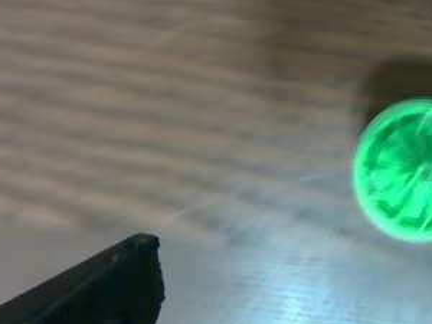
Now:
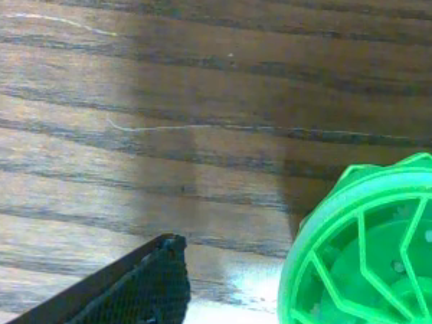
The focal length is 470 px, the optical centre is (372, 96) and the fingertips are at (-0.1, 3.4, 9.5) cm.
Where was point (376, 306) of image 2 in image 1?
[403, 164]
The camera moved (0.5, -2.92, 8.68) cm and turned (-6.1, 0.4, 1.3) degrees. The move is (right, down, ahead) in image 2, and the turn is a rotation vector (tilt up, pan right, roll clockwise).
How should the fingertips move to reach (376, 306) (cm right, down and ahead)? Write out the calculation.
In image 1: (403, 164)
Lens distortion: small
Without the rotation = (403, 164) rotated by (6.1, -0.4, -1.3) degrees = (400, 113)
Disparity in y = 113 - 306 = -193 px
Pixels from centre = 113 - 96 = 17 px
Depth = (focal length · move down - pixels from centre · move ahead) / disparity = (470 · (-2.92) - 17 · 8.68) / (-193) = (-1372.4 - 147.56) / (-193) = -1519.96 / (-193) = 7.9 cm
Right of the camera = (x - centre x) · depth / focal length = (376 - 372) · 7.9 / 470 = 0.1 cm
Down from the camera = (y - centre y) · depth / focal length = (306 - 96) · 7.9 / 470 = 3.5 cm
Offset = (right, down, depth) - fingertips = (0.1, 3.5, 7.9) - (-0.1, 3.4, 9.5) = (0.2, 0.1, -1.6) cm
Between the fingers? yes
